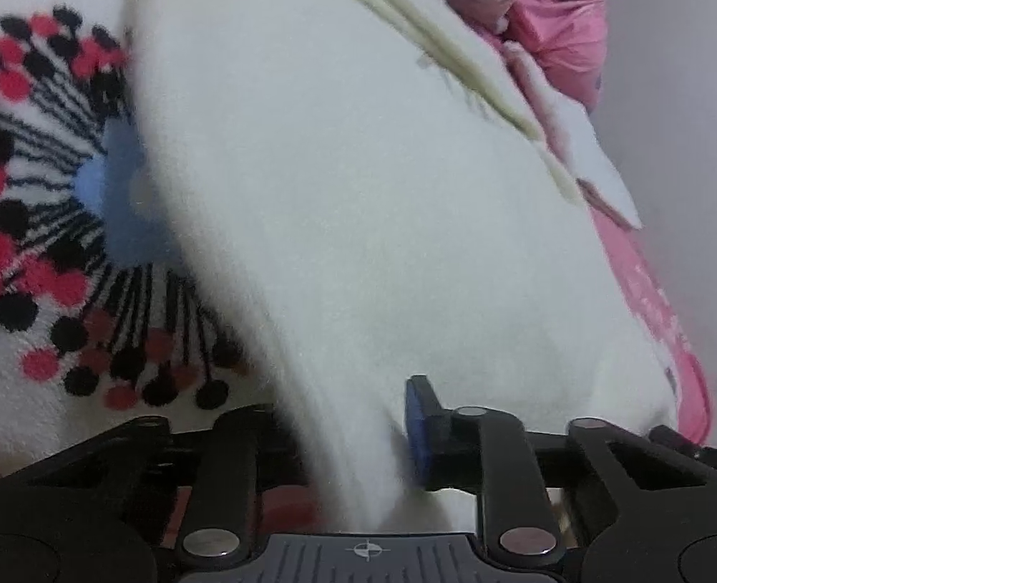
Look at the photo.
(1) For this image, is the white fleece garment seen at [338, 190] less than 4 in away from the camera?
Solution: No.
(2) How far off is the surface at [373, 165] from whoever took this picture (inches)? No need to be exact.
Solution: 9 in.
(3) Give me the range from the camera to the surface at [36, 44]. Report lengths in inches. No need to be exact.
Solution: 5 in.
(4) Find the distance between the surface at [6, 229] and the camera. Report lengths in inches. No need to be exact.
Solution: 4 in.
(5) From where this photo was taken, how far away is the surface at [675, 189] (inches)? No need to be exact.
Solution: 59 in.
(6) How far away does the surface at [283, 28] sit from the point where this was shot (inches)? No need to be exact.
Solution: 9 in.
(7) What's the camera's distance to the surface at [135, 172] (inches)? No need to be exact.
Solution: 5 in.
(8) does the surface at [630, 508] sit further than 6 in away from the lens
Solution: No.
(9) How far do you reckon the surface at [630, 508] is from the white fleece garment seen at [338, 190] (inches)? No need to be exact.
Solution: 6 in.
